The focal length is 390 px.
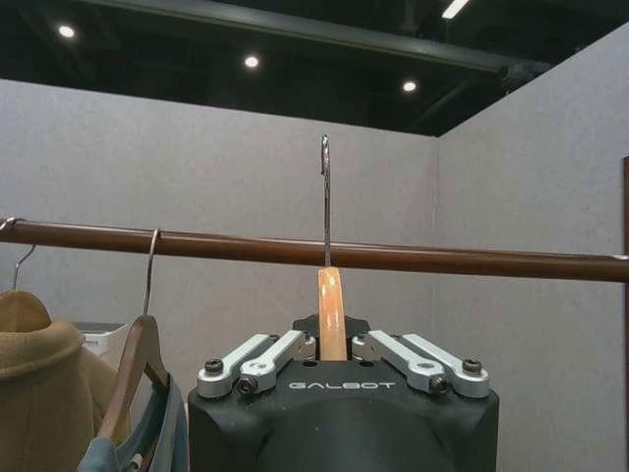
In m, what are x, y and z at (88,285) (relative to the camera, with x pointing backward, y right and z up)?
(-1.879, -1.087, -0.233)

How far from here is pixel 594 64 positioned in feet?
3.676

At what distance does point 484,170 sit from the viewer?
146.9 cm

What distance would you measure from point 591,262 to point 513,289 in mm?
1032

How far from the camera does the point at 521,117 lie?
52.51 inches

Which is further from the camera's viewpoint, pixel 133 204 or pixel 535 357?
pixel 133 204

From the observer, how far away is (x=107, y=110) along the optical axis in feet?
6.497

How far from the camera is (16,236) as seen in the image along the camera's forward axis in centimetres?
35.5

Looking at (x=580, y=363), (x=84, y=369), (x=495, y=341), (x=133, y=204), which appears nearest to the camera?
(x=84, y=369)

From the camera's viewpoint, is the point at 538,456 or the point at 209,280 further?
the point at 209,280

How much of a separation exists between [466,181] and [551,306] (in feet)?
1.837

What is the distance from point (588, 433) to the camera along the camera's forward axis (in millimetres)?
1045

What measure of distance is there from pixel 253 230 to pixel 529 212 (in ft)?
4.175

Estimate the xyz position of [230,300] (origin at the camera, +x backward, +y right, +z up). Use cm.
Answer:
(-205.2, -42.5, -33.1)

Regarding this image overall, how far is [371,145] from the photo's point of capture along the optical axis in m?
2.160

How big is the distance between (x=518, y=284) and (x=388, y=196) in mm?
989

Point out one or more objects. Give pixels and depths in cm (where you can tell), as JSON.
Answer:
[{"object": "bar", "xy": [472, 260], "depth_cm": 40.0}, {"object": "metal hook", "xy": [324, 197]}]

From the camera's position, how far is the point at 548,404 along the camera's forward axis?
1.151 metres
